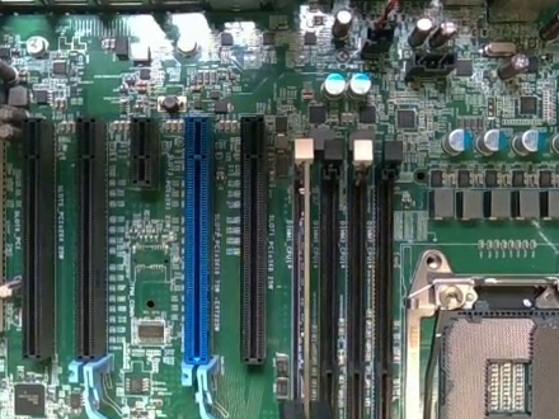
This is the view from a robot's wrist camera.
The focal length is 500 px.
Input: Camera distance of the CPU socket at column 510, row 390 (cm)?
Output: 18.8 centimeters
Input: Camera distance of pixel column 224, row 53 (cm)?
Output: 19.4 centimeters
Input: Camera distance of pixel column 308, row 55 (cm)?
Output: 19.4 centimeters
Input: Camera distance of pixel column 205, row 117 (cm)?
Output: 18.5 centimeters
